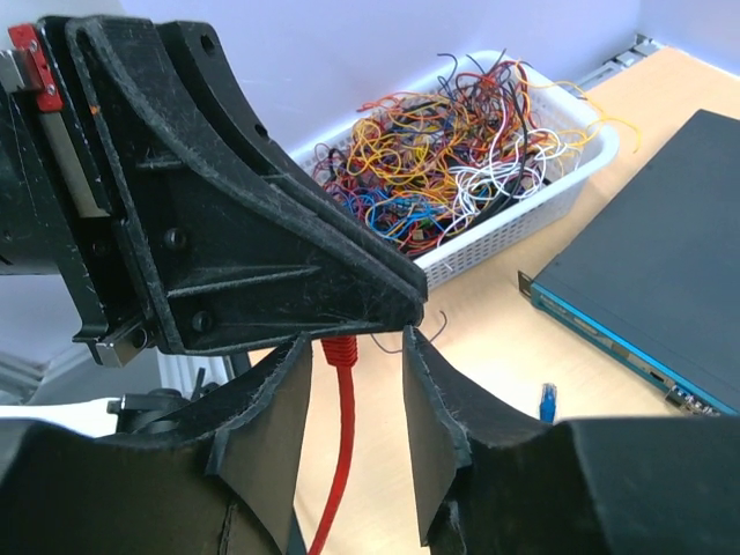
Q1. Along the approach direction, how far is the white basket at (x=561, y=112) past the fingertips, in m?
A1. 0.36

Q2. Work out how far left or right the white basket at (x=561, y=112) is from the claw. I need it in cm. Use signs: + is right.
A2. 21

